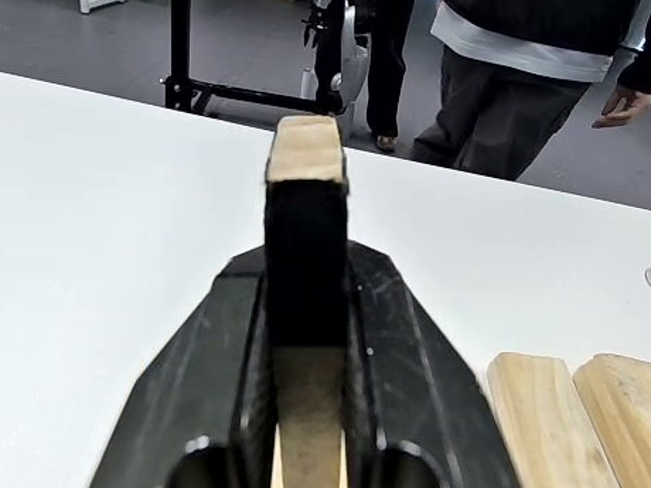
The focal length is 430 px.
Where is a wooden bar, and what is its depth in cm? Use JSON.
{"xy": [304, 149], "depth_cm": 6.9}
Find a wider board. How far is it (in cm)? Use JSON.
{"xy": [640, 439], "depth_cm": 19.1}
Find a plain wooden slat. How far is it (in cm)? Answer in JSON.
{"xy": [548, 439], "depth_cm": 18.4}
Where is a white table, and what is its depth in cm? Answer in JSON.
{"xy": [26, 212], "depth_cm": 26.9}
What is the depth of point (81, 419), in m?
0.177
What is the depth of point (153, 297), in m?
0.235
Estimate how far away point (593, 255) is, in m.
0.358
